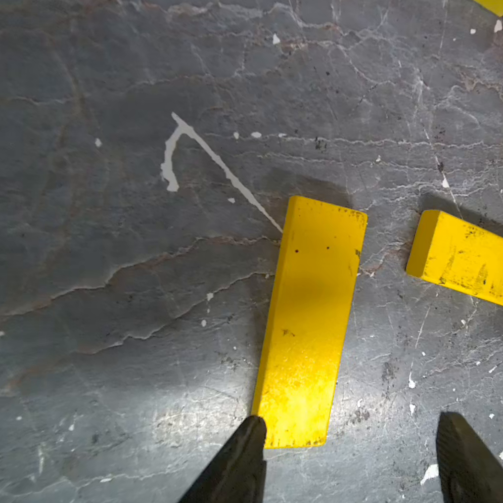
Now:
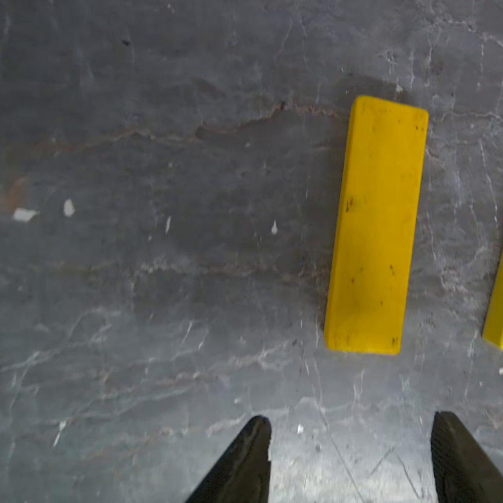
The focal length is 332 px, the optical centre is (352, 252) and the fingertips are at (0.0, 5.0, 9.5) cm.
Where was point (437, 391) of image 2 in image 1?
[414, 36]
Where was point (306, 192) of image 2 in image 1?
out of view
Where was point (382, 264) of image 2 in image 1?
out of view
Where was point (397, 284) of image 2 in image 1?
out of view
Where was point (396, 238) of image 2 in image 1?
out of view
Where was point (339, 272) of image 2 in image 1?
out of view
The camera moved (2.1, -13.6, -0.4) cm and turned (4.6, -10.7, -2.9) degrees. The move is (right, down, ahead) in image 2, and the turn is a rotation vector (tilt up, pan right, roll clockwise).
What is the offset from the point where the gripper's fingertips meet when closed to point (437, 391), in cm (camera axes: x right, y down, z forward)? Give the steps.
Match in image 1: (414, 36)
Lens distortion: small
Without the rotation = (414, 36) rotated by (-4.6, 10.7, 2.9) degrees = (487, 66)
Disparity in y = 66 − 391 = -325 px
Pixels from centre = 66 − 252 = -186 px
Depth = (focal length × move down − pixels from centre × move ahead) ÷ disparity = (332 × (-13.6) − (-186) × (-0.4)) ÷ (-325) = (-4515.2 − 74.4) ÷ (-325) = -4589.6 ÷ (-325) = 14.1 cm
Right of the camera ≈ 3.6 cm
Down from the camera ≈ 5.6 cm
From the fingertips = (right, down, depth) − fingertips = (3.6, 5.6, 14.1) − (0.0, 5.0, 9.5) = (3.6, 0.6, 4.6) cm
Would the fingertips close on that exact spot? no
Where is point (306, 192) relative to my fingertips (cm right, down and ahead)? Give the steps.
Match in image 1: out of view, so can't triangulate
Estimated depth ≈ 13.6 cm
Right of the camera ≈ -1.9 cm
Down from the camera ≈ -2.3 cm
From the fingertips = (right, down, depth) − fingertips = (-1.9, -2.3, 13.6) − (0.0, 5.0, 9.5) = (-1.9, -7.3, 4.1) cm
Would the fingertips close on that exact spot? no
